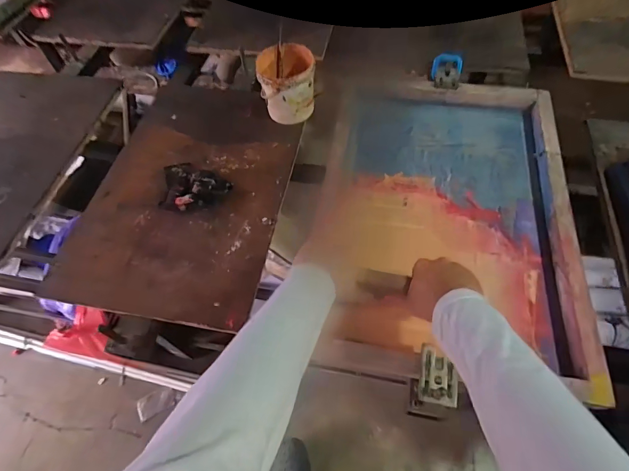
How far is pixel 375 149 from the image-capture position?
82.8 centimetres

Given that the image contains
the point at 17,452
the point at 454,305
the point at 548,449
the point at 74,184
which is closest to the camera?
the point at 548,449

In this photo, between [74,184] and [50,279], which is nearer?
[50,279]

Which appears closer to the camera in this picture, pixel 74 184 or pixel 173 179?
pixel 173 179

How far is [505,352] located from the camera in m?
0.361

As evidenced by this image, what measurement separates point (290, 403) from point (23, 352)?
1.723 m

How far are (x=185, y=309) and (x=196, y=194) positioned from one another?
0.237 metres

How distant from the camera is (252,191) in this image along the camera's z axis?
2.526ft

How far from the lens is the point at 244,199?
2.496 ft

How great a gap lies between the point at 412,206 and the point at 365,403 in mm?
877

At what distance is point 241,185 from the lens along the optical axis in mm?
775

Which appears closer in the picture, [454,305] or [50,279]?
[454,305]

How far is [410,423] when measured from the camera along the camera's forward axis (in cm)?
129.2

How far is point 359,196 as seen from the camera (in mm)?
716

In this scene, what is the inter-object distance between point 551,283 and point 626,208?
20.7cm

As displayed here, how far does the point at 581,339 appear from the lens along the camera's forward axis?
1.799ft

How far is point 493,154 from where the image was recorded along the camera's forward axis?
79.9cm

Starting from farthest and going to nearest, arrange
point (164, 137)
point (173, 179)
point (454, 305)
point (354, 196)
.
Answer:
point (164, 137) → point (173, 179) → point (354, 196) → point (454, 305)

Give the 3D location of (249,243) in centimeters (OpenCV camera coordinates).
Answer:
(-12.4, 1.6, 71.4)

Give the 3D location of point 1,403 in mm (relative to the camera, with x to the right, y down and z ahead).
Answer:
(-1224, 659, 1456)

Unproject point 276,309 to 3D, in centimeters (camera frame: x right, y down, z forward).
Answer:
(-4.1, 7.9, 39.7)

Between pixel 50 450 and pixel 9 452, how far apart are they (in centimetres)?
13.6

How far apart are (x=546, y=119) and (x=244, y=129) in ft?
2.191
